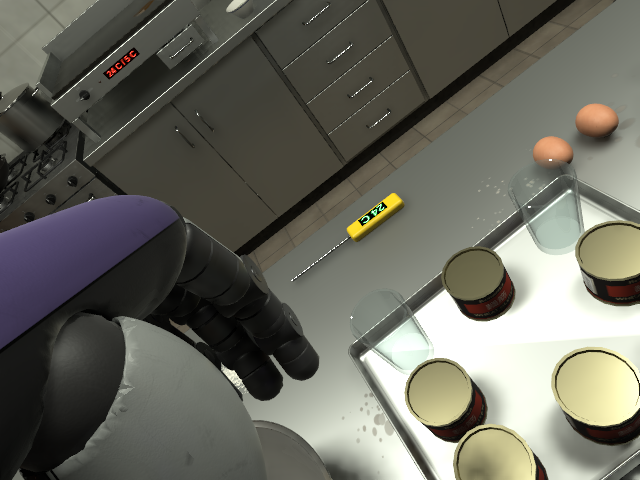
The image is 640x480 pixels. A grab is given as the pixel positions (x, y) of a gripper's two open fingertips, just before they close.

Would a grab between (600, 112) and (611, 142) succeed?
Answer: Yes

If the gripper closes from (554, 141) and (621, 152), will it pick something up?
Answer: No

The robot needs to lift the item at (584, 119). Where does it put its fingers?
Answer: [[566, 134], [632, 121]]

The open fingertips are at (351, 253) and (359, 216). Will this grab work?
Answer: Yes

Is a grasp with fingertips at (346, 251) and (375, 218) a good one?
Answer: No

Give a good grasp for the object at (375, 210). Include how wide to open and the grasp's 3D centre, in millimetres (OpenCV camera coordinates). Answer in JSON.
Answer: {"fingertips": [[343, 234], [379, 235]], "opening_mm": 72, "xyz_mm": [66, -8, 774]}

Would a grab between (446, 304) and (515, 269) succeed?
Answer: Yes

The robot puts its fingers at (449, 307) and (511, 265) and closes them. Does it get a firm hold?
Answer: Yes

